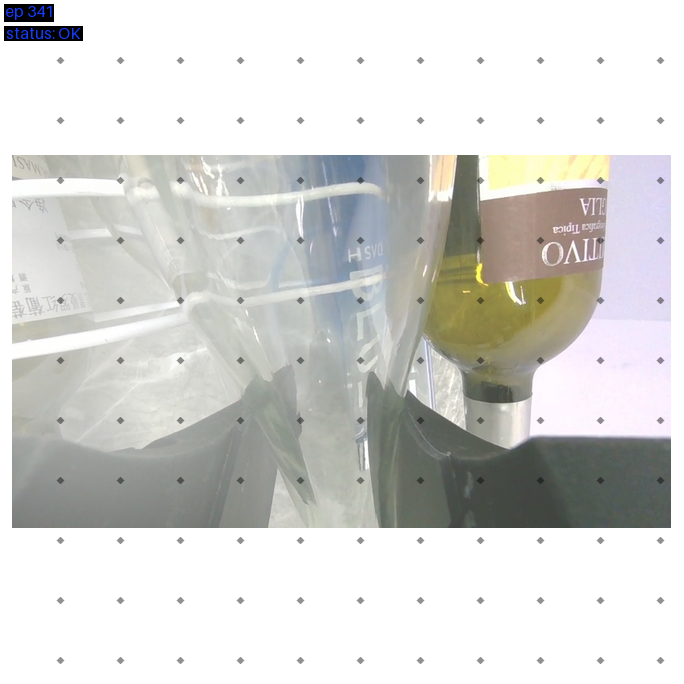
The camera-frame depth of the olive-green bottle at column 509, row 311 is 119 millimetres.
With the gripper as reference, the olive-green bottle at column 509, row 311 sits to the right.
